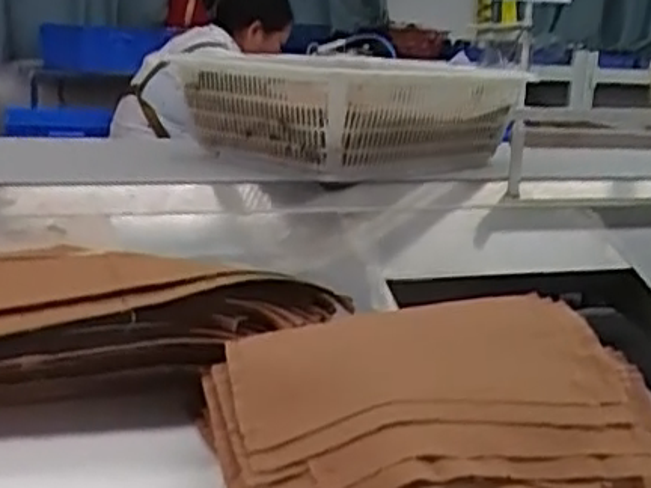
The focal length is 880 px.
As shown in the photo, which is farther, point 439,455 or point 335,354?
point 335,354

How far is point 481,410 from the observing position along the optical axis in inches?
19.04

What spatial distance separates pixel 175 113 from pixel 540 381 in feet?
5.907

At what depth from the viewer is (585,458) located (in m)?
0.483

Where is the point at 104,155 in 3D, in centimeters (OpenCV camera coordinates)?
(-31.4, -12.5, 124.8)

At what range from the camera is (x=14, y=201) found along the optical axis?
0.942m

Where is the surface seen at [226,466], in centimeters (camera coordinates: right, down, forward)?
(-5.4, 12.2, 48.2)

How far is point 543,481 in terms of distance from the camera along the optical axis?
468 mm

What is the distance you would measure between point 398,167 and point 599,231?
0.269 metres

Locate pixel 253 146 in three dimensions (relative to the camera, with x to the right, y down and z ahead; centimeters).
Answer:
(-9.4, -12.8, 115.4)

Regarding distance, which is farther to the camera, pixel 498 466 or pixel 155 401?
pixel 155 401

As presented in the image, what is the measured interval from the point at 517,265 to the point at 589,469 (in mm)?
616

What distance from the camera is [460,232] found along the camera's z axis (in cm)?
107.6

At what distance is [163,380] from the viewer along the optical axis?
0.611m

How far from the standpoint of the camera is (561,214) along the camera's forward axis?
3.687 ft

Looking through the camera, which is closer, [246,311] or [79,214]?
[246,311]

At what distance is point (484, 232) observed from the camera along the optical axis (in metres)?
1.100

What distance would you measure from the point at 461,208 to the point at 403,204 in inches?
3.39

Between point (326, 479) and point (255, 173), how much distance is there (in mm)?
686

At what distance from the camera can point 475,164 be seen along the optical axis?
1314 millimetres

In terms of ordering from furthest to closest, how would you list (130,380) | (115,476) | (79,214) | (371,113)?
1. (371,113)
2. (79,214)
3. (130,380)
4. (115,476)

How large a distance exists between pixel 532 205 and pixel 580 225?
6.9cm

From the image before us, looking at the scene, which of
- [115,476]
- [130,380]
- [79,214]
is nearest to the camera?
[115,476]
